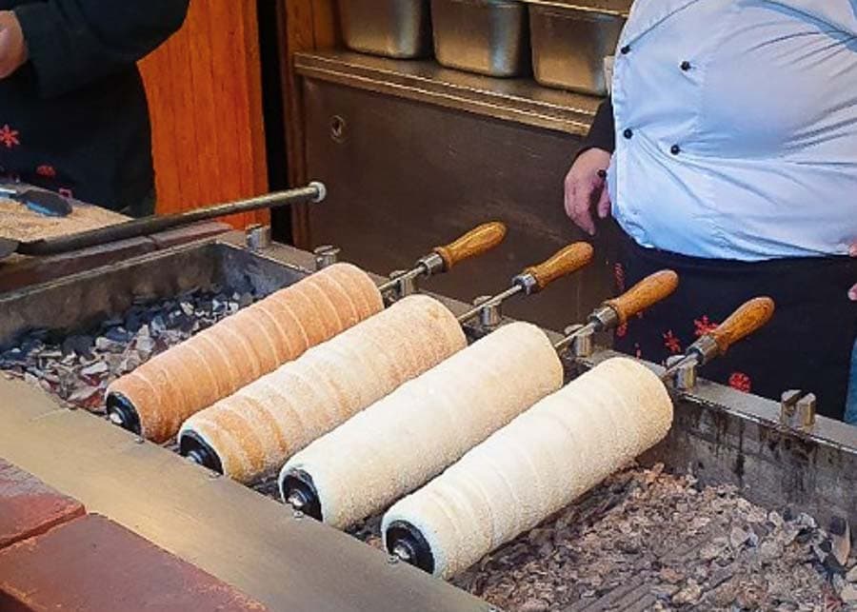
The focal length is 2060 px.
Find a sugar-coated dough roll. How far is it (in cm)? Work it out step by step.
Position in the image: (539, 463)
Endpoints: (385, 535), (662, 384)
Size in pixels = sqrt((662 - 385)**2 + (535 - 384)**2) = 315 px
True size ~ 25.8 cm
Distance from the camera = focal length * true size / size in pixels = 2060 * 25.8 / 315 = 168.7 cm
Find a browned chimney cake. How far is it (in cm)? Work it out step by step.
Position in the image: (325, 386)
Endpoints: (185, 449), (453, 315)
Size in pixels = sqrt((453 - 185)**2 + (449 - 315)**2) = 300 px
True size ~ 26.1 cm
Distance from the camera = focal length * true size / size in pixels = 2060 * 26.1 / 300 = 179.2 cm
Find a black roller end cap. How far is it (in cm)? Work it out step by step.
Position in the image: (409, 544)
Endpoints: (389, 524), (433, 568)
Size in pixels = sqrt((433 - 389)**2 + (568 - 524)**2) = 62 px
True size ~ 4.9 cm
Distance from the camera = focal length * true size / size in pixels = 2060 * 4.9 / 62 = 162.8 cm
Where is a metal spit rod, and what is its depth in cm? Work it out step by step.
Position in the image: (537, 277)
Endpoints: (458, 321), (591, 246)
Size in pixels = sqrt((591 - 458)**2 + (321 - 246)**2) = 153 px
True size ~ 14.4 cm
Distance from the camera = focal length * true size / size in pixels = 2060 * 14.4 / 153 = 193.9 cm
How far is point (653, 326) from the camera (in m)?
2.315
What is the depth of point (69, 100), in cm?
263.2
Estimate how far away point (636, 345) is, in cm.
233.8
